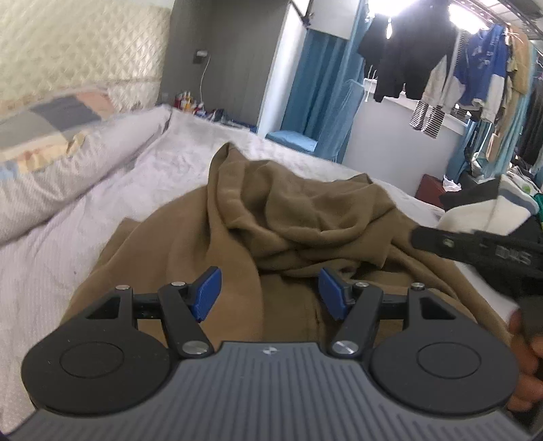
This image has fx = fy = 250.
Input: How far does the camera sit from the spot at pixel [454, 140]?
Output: about 2041 mm
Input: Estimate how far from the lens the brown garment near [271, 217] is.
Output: about 379 mm
